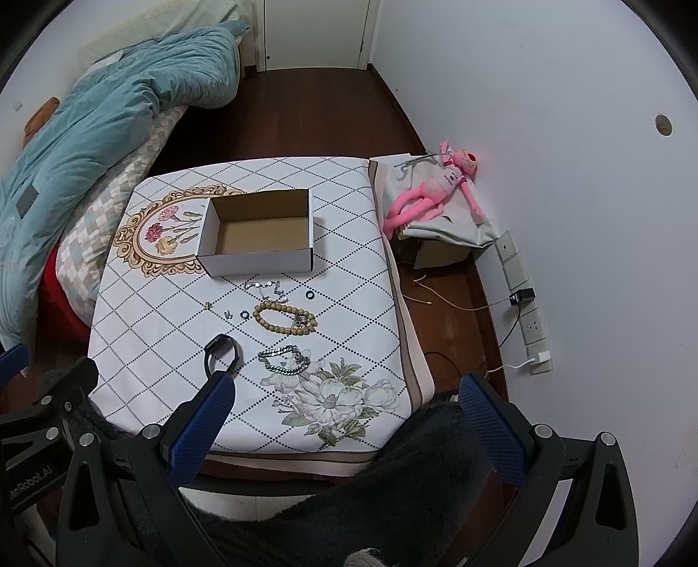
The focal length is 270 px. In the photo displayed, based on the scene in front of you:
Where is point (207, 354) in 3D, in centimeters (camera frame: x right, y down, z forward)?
(-20.3, 8.4, 34.6)

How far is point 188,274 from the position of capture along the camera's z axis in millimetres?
404

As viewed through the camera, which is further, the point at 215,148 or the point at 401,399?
the point at 215,148

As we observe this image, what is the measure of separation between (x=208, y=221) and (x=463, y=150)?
90.3cm

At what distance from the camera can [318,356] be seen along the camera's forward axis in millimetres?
382

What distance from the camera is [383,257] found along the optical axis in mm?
459

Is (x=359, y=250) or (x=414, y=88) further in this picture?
(x=414, y=88)

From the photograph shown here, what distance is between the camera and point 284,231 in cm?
45.2

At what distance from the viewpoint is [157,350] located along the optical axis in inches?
13.74

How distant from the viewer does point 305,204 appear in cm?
43.9

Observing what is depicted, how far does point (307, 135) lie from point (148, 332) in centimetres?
123.9

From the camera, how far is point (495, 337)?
81.4 centimetres

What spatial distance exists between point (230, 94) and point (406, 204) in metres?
1.132

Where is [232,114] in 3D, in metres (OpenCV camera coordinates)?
(-0.698, -1.112, 1.256)

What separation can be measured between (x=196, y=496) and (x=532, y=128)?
1077 millimetres

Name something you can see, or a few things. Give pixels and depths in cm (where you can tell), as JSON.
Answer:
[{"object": "wooden bead bracelet", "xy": [285, 317]}, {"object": "silver link bracelet", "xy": [282, 360]}, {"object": "white diamond-patterned table", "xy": [358, 271], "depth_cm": 43.9}, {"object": "pink plush toy", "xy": [436, 191], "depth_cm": 82.8}, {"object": "black band", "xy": [221, 351]}]

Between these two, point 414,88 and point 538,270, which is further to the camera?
point 414,88

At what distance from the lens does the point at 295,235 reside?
0.451 meters
